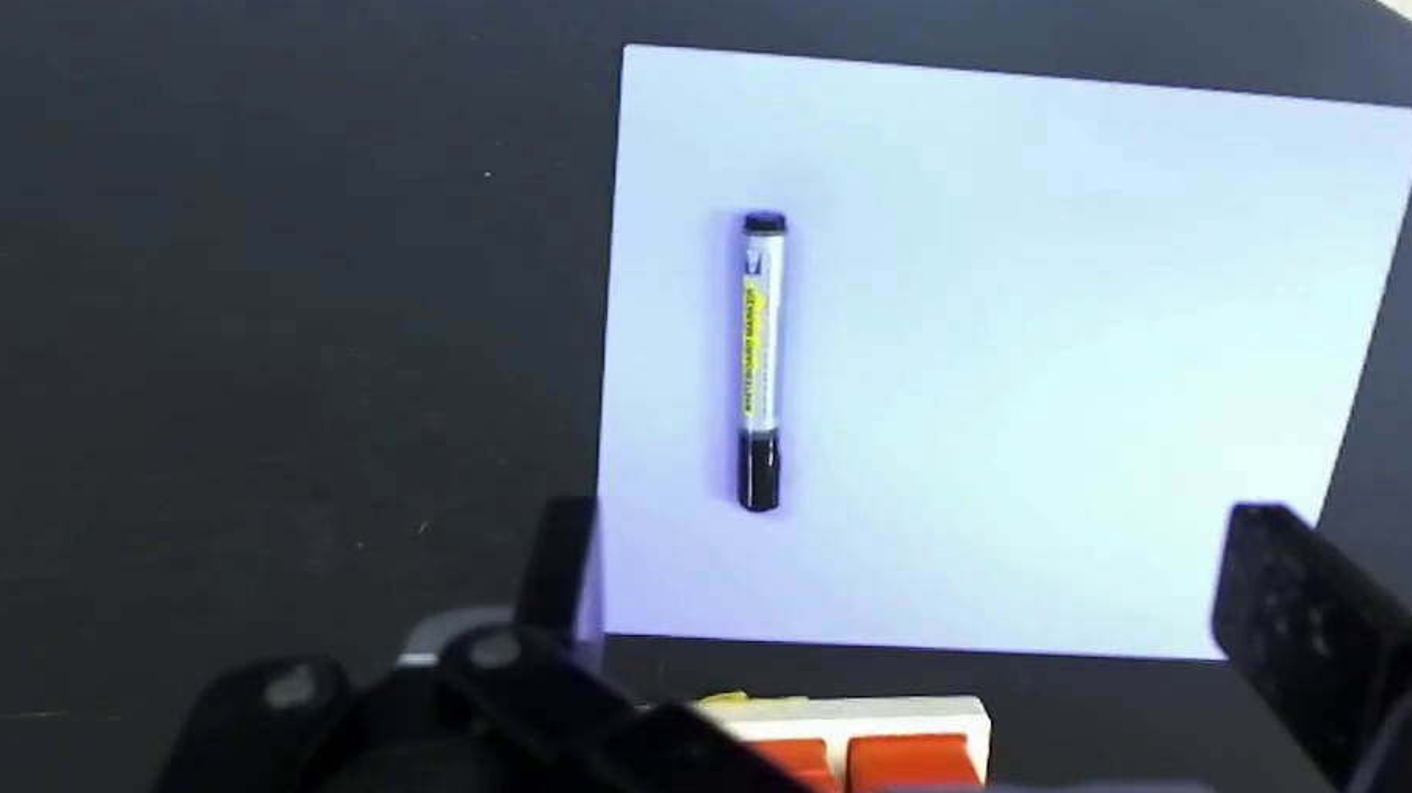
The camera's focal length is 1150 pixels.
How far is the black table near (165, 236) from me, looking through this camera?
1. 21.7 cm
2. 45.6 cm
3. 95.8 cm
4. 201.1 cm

2.

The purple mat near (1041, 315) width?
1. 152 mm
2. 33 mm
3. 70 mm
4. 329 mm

4.

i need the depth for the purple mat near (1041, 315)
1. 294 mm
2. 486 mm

2.

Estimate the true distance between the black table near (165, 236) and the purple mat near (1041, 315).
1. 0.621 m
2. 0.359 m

2.

